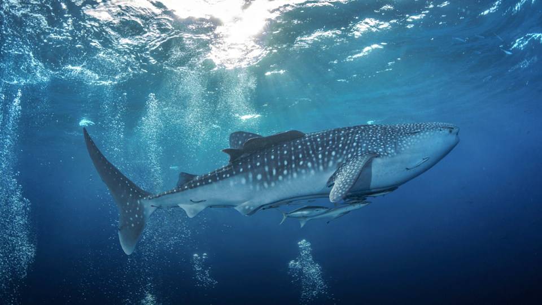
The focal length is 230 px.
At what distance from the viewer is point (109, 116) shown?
21281mm

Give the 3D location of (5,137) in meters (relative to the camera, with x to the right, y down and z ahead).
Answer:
(-29.25, -1.65, 24.84)

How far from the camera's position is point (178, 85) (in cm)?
1605

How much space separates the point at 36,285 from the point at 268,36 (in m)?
18.2

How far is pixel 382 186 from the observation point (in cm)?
302

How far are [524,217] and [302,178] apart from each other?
96.2ft

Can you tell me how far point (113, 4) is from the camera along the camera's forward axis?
8680 millimetres

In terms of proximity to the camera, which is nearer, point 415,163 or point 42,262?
point 415,163

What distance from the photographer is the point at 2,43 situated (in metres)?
10.6

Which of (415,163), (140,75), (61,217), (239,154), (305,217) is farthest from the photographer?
(61,217)

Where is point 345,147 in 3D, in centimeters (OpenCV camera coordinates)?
(105, -7, 319)

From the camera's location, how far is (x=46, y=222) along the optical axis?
102ft

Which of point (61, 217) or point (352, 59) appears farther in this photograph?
point (61, 217)

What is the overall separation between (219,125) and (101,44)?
16357 millimetres

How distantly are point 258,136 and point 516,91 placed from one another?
1355 inches

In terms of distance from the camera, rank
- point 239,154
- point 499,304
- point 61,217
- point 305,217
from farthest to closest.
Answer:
point 61,217 → point 499,304 → point 305,217 → point 239,154

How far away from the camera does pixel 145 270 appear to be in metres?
13.5

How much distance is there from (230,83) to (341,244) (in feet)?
49.2

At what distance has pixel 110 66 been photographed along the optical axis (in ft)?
43.6

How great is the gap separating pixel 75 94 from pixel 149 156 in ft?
107

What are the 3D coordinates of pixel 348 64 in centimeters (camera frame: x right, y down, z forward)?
(524, -596, 1519)

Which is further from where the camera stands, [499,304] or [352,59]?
[352,59]

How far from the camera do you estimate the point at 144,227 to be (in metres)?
3.85
